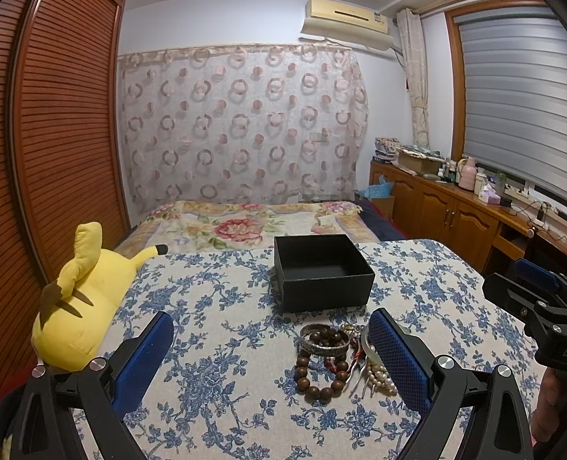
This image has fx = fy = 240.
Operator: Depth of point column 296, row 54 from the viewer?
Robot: Roughly 1.79m.
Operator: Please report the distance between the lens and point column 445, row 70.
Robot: Roughly 1.45m.
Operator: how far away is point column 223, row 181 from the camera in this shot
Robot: Roughly 2.14m.
